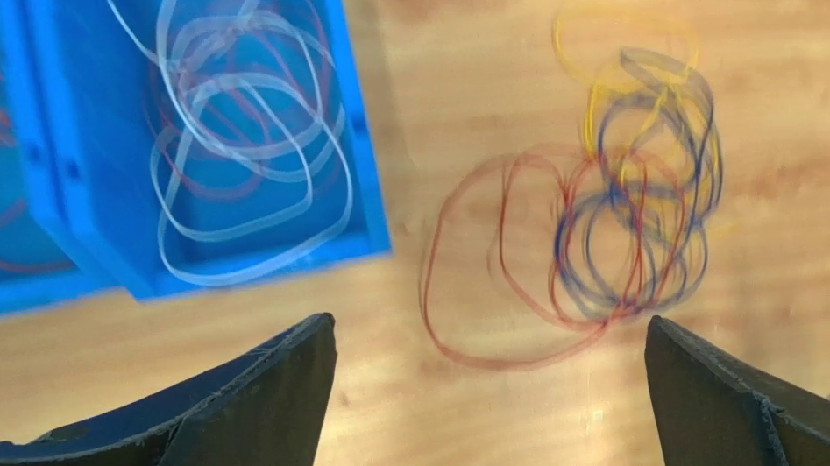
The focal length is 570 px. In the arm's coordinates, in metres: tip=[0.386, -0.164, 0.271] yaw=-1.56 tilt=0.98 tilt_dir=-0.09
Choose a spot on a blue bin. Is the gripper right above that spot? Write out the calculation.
Blue bin: at (101, 91)
Where the gripper would land: (435, 320)
Error right in the picture ≈ -0.192 m
Error up in the picture ≈ 0.125 m
Picture right, in the arm's axes = (cos(yaw), sin(yaw)) = (cos(-1.56), sin(-1.56)) = (0.011, -1.000)
Picture up, in the arm's axes = (-sin(yaw), cos(yaw)) = (1.000, 0.011)
Move = error right × picture right + error up × picture up = -0.192 × (0.011, -1.000) + 0.125 × (1.000, 0.011) = (0.123, 0.193) m
Goal = tip + move = (0.386, -0.164) + (0.123, 0.193) = (0.509, 0.029) m
Length of the move = √(0.123² + 0.193²) = 0.229 m
Lined up (within 0.02 m)? 0.229 ≥ 0.02, so no
